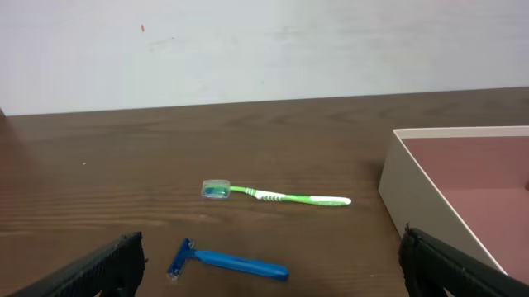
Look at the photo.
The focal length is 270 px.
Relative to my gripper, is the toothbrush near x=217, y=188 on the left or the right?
Left
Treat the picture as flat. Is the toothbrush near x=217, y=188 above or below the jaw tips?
Above
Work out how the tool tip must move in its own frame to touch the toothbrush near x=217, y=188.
62 millimetres to the left, then 126 millimetres down, then 219 millimetres forward
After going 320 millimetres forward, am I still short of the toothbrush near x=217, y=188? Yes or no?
No
